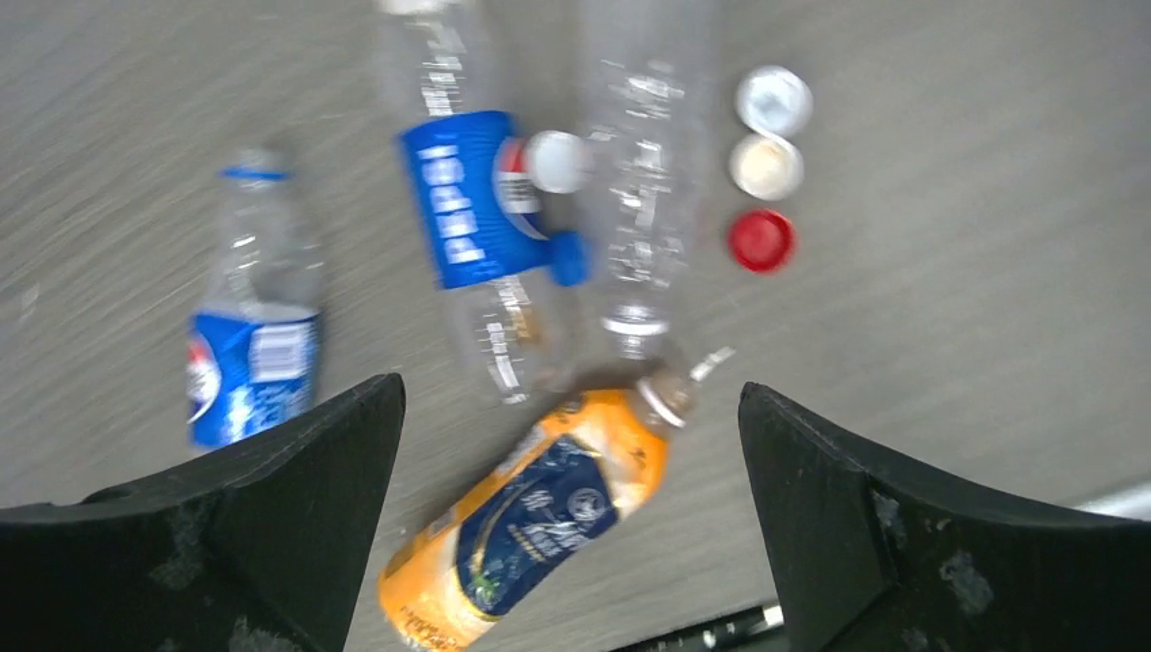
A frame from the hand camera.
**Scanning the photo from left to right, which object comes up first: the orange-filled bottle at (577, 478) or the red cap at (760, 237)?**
the orange-filled bottle

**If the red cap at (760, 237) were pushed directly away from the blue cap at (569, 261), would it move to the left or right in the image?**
right

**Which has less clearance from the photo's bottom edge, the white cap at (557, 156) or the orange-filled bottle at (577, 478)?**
the orange-filled bottle

